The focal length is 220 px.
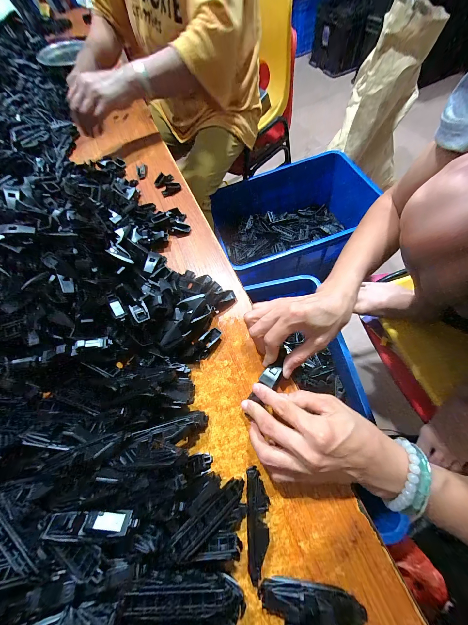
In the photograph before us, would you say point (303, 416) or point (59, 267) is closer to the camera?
point (303, 416)

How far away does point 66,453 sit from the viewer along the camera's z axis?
0.661 feet

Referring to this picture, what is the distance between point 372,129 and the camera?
2.640 ft

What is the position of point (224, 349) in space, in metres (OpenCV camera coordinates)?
(-0.013, 0.049, 0.289)

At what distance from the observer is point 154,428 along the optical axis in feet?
0.747

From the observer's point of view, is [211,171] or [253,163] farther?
[253,163]

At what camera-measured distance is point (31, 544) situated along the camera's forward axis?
0.570 feet

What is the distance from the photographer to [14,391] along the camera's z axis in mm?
260

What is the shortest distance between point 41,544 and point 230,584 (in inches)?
6.27

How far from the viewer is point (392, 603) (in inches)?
6.97

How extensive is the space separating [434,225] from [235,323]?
22.8cm

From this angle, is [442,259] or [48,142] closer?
[442,259]

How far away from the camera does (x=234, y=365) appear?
0.279 meters

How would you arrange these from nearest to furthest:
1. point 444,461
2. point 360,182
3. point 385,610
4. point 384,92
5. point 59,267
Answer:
point 385,610
point 59,267
point 444,461
point 384,92
point 360,182

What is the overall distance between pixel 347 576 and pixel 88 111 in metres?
0.790

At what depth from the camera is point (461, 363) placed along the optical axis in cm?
38.2

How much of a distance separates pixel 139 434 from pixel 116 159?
0.572 meters

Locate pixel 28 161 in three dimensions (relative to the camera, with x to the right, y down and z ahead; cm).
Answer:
(-48.4, -35.5, 51.1)

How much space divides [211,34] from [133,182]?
1.086 feet

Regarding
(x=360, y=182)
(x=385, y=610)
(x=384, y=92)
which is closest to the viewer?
(x=385, y=610)

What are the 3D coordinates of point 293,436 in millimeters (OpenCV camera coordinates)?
(53, 111, 195)

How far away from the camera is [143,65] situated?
456mm

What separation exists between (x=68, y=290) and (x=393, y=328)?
591 mm
